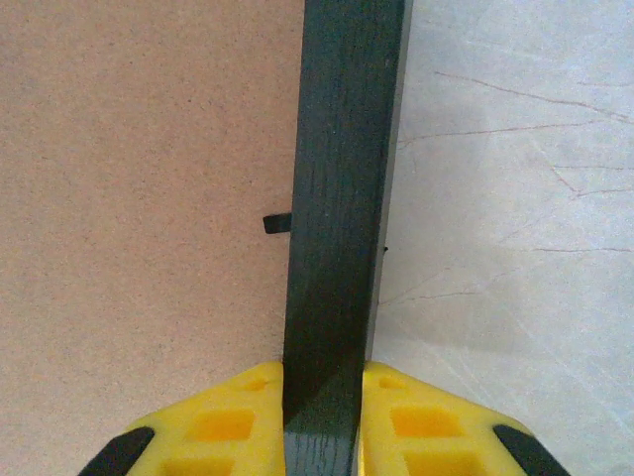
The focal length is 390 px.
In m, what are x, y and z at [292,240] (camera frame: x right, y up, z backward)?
(-0.004, 0.000, -0.085)

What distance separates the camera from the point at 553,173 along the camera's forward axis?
0.293 ft

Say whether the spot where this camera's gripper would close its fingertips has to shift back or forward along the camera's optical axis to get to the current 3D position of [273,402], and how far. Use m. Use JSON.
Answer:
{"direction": "back", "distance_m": 0.021}

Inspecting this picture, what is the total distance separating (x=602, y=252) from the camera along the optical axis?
0.295 feet

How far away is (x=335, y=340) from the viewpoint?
8.5cm

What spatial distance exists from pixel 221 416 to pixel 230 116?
75mm

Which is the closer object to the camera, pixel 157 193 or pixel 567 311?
pixel 567 311

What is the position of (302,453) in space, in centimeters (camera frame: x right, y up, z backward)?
(-0.2, -5.1, -9.3)

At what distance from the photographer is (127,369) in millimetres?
135

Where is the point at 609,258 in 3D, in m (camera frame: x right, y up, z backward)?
(0.069, -0.004, -0.090)

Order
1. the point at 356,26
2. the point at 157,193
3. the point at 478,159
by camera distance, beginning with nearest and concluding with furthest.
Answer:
the point at 356,26 < the point at 478,159 < the point at 157,193

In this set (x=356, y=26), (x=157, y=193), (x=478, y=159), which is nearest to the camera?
(x=356, y=26)

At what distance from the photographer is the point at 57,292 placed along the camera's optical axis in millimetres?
136

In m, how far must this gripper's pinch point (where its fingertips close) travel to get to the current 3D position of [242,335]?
0.036

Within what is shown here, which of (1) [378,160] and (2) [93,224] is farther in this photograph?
(2) [93,224]

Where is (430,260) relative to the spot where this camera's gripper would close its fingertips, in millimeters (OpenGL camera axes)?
(29, 30, -8)

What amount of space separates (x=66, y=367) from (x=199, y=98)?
0.110 m

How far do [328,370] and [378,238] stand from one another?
32 millimetres

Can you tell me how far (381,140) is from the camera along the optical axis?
7.4 centimetres

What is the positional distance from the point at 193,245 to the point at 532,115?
9.6 centimetres

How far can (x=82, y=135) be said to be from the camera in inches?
4.73

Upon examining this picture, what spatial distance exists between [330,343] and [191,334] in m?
0.059

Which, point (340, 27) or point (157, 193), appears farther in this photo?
point (157, 193)

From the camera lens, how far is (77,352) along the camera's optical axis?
13.9cm

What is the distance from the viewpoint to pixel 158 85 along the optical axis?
110 mm

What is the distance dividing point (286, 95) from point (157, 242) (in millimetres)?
60

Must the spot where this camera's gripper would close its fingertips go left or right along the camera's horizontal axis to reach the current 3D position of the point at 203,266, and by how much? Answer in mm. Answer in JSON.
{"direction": "left", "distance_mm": 35}
